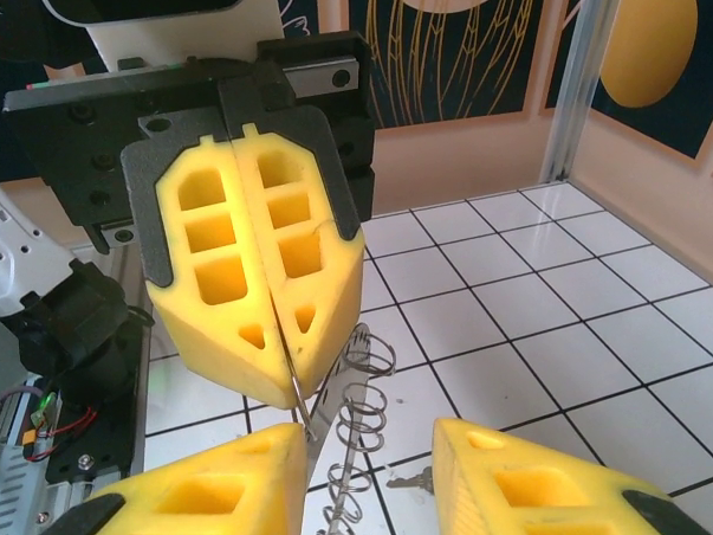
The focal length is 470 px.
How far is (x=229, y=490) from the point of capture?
0.233 ft

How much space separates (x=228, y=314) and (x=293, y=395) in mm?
23

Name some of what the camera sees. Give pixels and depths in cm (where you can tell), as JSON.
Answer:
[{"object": "keys", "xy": [412, 481], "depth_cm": 40.8}, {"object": "keyring", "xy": [356, 427]}]

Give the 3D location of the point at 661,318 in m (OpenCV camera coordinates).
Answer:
(0.368, 0.062, 0.556)

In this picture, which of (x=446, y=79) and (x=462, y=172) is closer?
(x=446, y=79)

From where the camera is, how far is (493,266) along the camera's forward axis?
64.5 cm

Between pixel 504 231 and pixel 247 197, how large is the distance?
65.2 centimetres

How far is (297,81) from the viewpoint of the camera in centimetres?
14.5

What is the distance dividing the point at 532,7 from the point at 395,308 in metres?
0.513

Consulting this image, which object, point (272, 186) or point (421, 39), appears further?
point (421, 39)

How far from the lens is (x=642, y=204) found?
739 millimetres

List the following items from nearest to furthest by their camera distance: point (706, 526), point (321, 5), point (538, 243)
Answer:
1. point (706, 526)
2. point (321, 5)
3. point (538, 243)

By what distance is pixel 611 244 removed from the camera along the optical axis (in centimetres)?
67.8

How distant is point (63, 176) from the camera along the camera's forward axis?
13.0 centimetres

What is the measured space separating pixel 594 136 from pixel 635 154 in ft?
0.310

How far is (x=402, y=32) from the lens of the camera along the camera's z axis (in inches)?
26.66

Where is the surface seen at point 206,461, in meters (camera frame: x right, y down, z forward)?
(-0.024, 0.031, 0.073)

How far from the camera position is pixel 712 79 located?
23.52 inches
